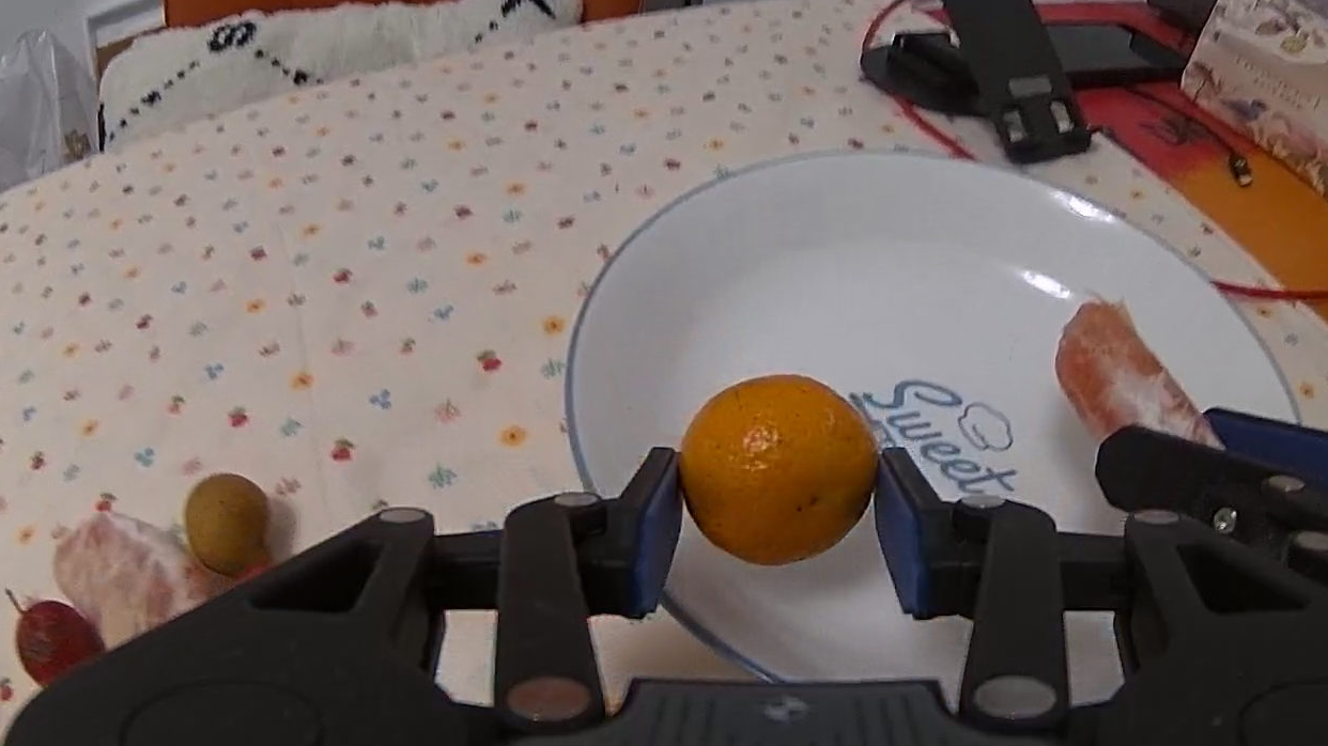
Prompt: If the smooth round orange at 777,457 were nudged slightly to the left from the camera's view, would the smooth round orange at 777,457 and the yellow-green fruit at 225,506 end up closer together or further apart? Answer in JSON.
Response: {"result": "closer together"}

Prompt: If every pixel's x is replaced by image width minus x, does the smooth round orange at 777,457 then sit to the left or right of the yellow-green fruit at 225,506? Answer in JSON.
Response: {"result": "left"}

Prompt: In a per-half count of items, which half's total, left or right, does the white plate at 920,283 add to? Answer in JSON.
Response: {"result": "right"}

